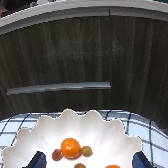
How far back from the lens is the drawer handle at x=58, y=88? 68.8cm
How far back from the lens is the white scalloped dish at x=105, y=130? 28.8cm
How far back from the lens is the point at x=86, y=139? 30.1cm
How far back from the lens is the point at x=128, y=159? 22.3cm
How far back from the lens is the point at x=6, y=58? 62.4cm
